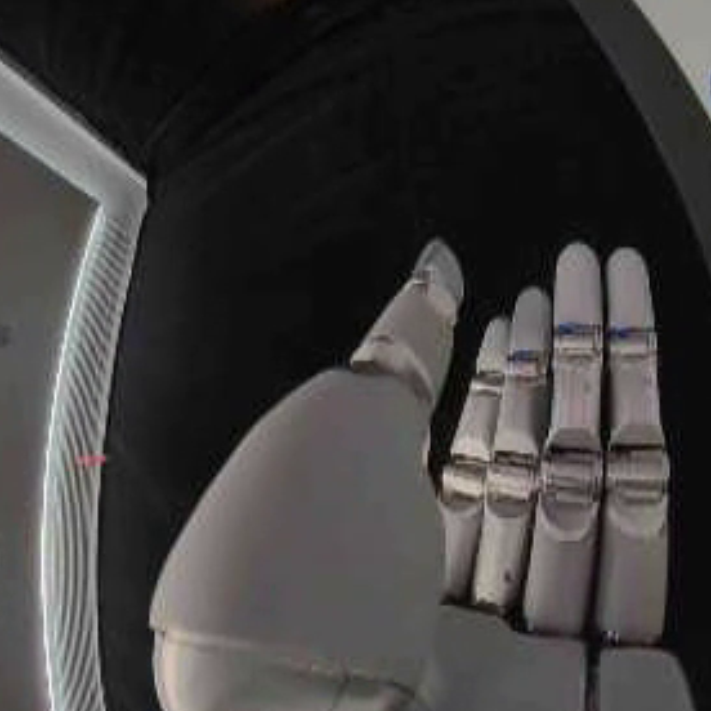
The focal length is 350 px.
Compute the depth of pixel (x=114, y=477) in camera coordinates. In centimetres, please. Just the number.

130.6

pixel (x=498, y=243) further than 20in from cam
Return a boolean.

True

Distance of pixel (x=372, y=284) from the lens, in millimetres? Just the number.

770

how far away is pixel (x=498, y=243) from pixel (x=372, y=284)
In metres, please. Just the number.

0.279

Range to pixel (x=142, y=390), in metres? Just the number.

1.258

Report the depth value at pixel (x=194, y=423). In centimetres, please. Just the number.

102.7

